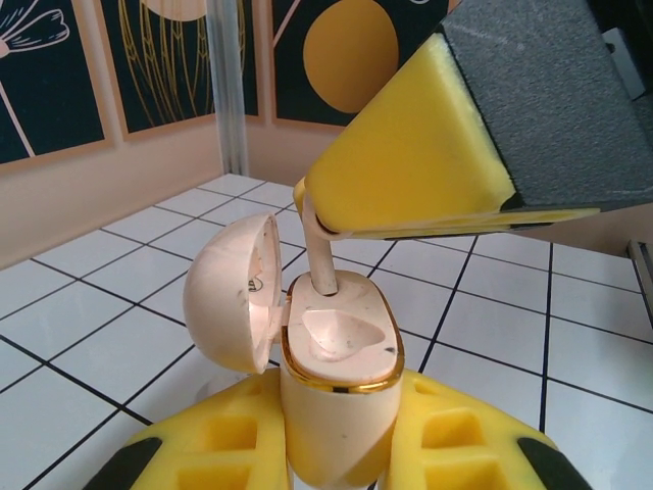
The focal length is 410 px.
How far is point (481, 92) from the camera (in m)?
0.072
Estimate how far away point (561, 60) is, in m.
0.074
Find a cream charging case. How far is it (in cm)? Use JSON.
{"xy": [342, 352], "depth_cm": 7.4}
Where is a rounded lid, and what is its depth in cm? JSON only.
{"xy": [230, 296], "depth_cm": 6.6}
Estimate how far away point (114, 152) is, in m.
0.635
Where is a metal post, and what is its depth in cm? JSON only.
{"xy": [227, 92], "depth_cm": 79.9}
